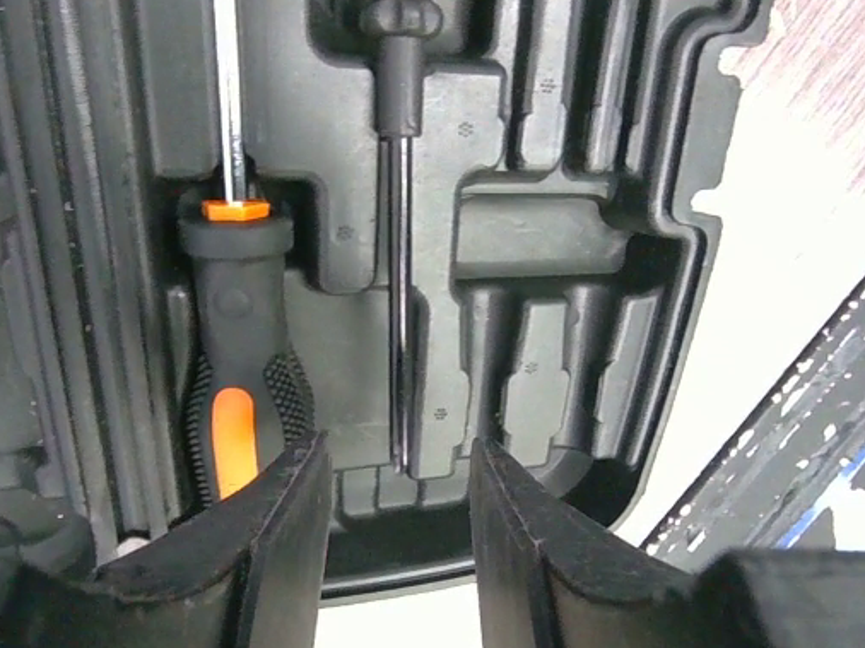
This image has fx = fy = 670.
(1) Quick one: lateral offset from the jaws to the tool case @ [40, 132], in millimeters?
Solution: Around 67 millimeters left.
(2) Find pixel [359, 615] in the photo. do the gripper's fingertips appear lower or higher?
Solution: The gripper's fingertips are higher in the photo.
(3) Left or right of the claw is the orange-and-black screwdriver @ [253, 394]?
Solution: From what I can see, left.
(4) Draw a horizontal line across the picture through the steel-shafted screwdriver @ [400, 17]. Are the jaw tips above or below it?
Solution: The jaw tips appear below the steel-shafted screwdriver @ [400, 17] in the picture.
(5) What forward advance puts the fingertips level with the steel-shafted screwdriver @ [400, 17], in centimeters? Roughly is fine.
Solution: Estimated 6 centimeters.
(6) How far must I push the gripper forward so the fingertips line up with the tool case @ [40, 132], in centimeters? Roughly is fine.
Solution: About 3 centimeters along the axis.
